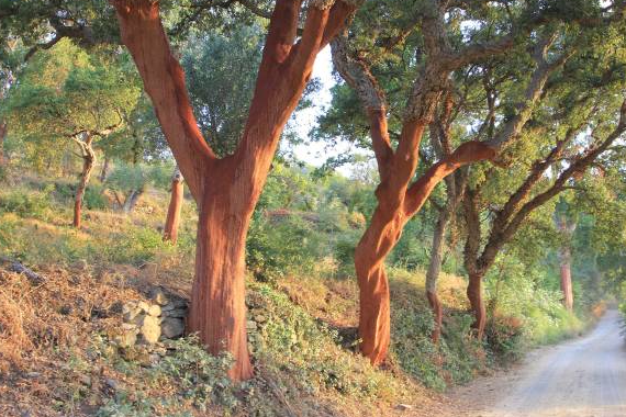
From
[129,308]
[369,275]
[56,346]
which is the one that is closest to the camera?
[56,346]

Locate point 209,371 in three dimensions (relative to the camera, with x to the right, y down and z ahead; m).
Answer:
(-1.25, 1.97, 6.74)

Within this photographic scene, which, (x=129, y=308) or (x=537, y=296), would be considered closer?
(x=129, y=308)

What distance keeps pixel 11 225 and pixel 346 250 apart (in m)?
8.99

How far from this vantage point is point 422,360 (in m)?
12.4

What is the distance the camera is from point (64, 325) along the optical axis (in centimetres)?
610

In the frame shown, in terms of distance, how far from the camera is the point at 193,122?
7661 millimetres

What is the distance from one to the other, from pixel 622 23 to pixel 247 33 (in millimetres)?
10921

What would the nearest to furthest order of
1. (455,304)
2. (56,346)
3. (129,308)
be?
(56,346)
(129,308)
(455,304)

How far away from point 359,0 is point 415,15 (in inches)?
134

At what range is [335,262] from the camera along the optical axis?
16057 millimetres

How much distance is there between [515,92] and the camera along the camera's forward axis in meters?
12.9

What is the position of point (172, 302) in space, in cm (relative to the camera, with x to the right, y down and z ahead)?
(-193, 129, 769)

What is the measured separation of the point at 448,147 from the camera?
13423 mm

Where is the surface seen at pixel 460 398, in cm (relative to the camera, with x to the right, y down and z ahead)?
(300, 387, 1127)

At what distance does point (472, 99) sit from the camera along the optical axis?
579 inches

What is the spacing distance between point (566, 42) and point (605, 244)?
23.0 ft

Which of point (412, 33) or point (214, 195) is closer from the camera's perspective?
point (214, 195)

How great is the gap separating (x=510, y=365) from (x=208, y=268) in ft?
39.1

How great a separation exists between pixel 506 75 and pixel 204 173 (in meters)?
8.82

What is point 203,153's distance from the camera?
7.50 metres

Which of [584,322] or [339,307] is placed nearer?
[339,307]

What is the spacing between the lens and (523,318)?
65.1ft
